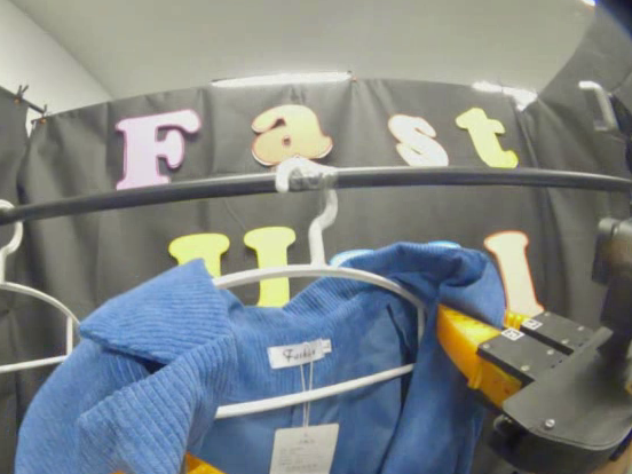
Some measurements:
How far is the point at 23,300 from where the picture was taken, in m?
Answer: 0.793 metres, roughly.
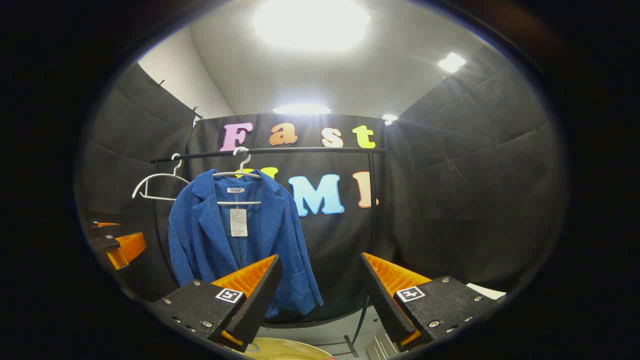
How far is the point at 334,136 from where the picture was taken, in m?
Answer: 1.242 metres, roughly.
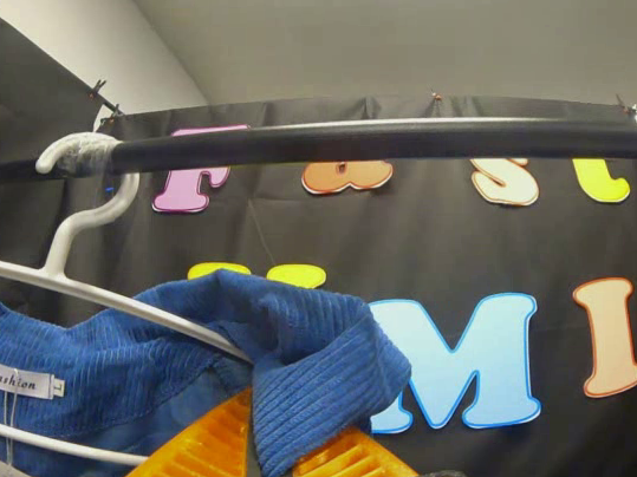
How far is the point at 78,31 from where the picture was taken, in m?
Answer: 1.264 metres, roughly.
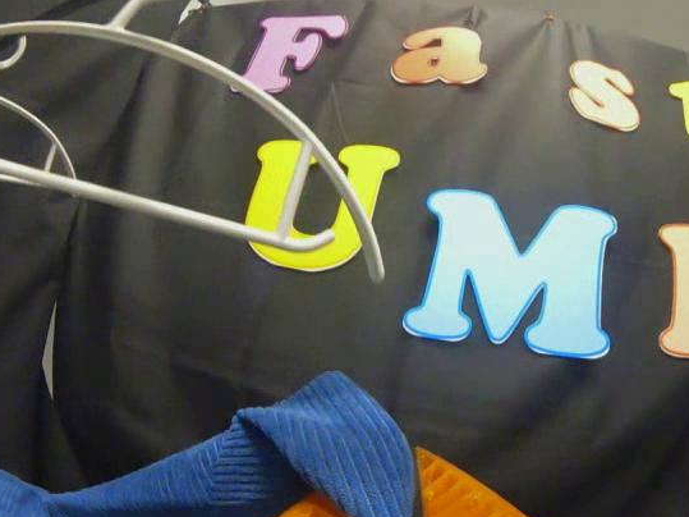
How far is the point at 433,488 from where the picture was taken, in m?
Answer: 0.103 metres, roughly.
